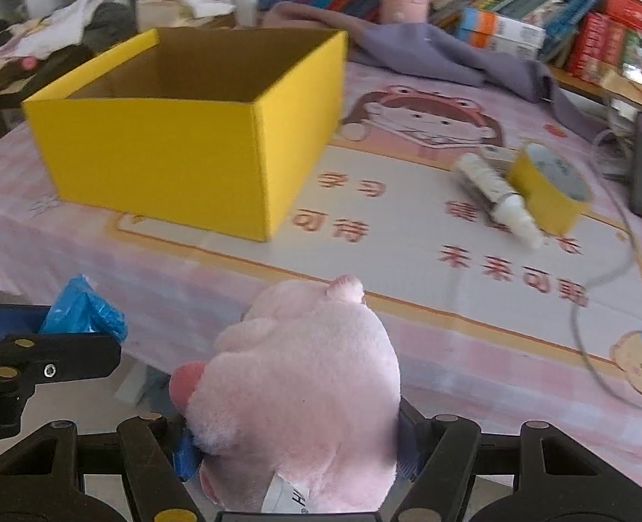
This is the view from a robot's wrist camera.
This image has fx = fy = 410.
The spot at pixel 455,104 and the spot at pixel 101,118 differ in depth, and the closer of them is the spot at pixel 101,118.
The photo places the spot at pixel 318,313 at a depth of 127mm.
Comparing how far the spot at pixel 163,267 and the spot at pixel 469,119 are from the camera, the farther is the spot at pixel 469,119.
The range from the camera to the spot at pixel 197,450 is 93mm.
